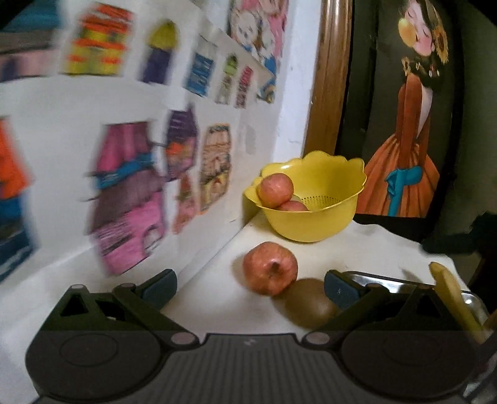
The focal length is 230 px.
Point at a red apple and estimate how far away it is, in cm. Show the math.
Position in the image: (270, 265)
Edges: (248, 284), (291, 251)
Size in pixels = sqrt((291 - 248)^2 + (284 - 251)^2) = 54 px
Actual size ≈ 6.2 cm
Depth = focal length * actual size / size in pixels = 230 * 6.2 / 54 = 26.4 cm
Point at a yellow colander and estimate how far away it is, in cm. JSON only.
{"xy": [328, 184], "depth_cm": 46.1}
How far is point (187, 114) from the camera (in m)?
0.19
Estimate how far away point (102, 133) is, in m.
0.11
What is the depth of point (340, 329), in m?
0.06
